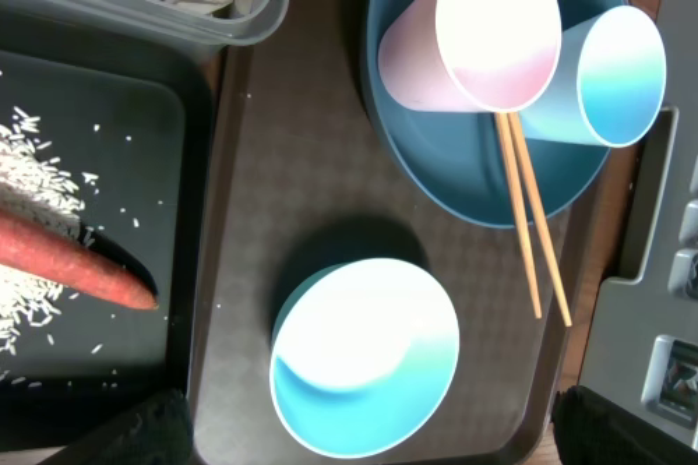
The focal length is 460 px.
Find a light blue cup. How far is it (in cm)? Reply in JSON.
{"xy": [367, 326], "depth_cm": 30.6}
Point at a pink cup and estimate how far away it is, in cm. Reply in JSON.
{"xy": [469, 50], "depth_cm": 26.1}
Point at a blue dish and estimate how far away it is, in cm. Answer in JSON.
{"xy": [441, 145], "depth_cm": 30.9}
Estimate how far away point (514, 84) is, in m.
0.240
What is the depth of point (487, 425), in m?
0.373
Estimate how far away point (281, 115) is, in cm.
26.2
